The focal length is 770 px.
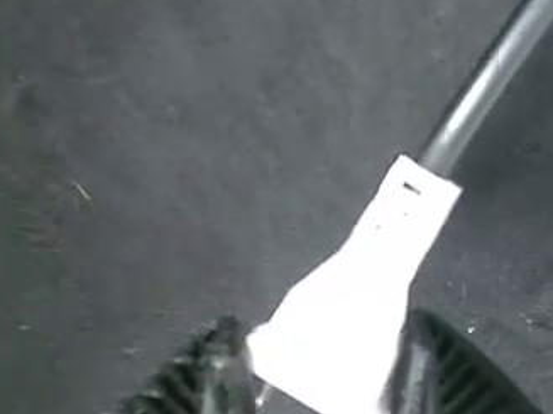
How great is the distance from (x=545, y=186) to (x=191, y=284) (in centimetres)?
8.1

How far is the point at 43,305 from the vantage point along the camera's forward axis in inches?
7.34

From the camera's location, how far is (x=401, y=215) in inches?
5.01

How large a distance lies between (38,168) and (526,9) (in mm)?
102

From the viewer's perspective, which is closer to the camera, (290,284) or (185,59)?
(185,59)

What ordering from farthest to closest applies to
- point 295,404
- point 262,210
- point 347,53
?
point 295,404 → point 262,210 → point 347,53

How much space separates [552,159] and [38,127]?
0.103m

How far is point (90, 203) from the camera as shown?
0.169 metres

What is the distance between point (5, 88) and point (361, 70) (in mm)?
69

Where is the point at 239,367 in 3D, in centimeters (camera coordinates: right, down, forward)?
(-0.6, 2.4, 11.6)

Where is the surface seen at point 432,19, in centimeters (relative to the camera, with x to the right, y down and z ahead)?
(2.8, -3.4, 13.9)

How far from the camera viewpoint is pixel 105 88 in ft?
0.506

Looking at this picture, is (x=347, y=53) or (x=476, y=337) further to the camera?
(x=476, y=337)

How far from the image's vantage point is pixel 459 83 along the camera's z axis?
145 mm

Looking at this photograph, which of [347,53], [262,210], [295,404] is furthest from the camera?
[295,404]

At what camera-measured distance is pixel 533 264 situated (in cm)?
16.4

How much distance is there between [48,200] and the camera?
17.0cm

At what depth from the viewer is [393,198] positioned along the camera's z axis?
0.128 m

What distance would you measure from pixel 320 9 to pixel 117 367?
104mm

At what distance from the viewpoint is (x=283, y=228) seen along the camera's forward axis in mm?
167

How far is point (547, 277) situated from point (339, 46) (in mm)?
70

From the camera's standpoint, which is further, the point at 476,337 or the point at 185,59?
the point at 476,337

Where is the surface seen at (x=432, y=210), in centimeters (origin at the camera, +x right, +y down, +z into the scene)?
(2.6, 0.1, 12.7)
